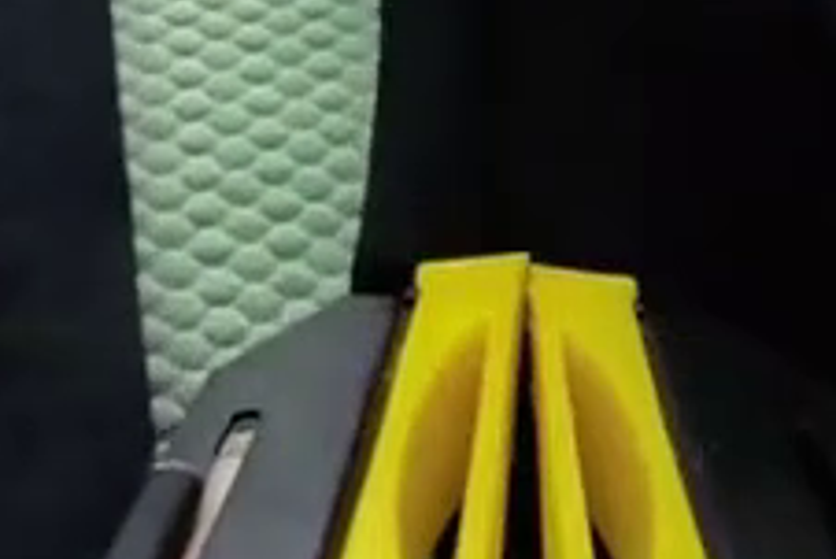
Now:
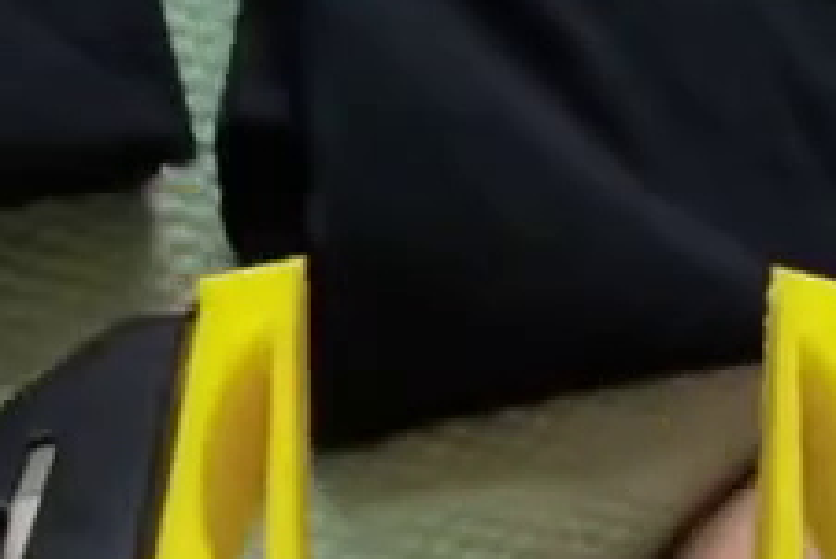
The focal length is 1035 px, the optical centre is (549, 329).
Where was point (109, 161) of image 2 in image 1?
out of view
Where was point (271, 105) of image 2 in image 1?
out of view
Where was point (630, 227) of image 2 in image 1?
out of view
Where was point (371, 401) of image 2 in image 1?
out of view
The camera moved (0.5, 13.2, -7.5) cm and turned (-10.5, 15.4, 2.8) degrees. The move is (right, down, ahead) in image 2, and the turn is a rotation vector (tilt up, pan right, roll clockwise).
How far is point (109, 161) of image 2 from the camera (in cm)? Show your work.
Same point in image 1: out of view, so can't triangulate
Estimated depth ≈ 18.3 cm
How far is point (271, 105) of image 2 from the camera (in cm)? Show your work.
Same point in image 1: out of view, so can't triangulate
Estimated depth ≈ 20.8 cm
